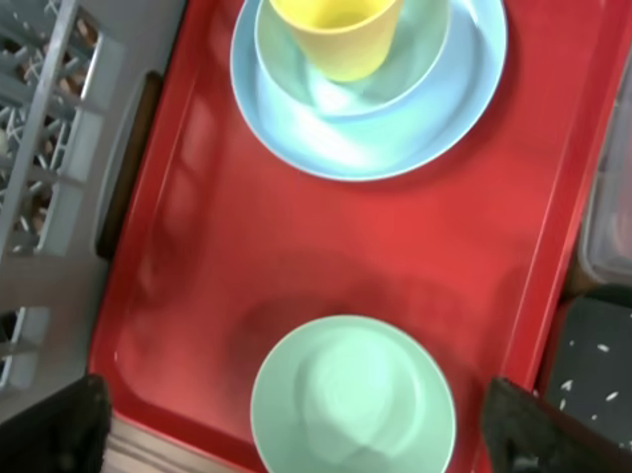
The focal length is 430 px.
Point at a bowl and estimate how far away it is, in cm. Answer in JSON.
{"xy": [354, 411], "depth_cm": 29.3}
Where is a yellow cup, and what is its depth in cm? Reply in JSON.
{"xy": [342, 55], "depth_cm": 26.0}
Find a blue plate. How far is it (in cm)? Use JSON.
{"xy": [366, 148], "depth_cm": 30.1}
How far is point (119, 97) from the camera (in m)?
0.303
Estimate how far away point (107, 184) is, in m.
0.313
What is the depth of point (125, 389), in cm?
33.3
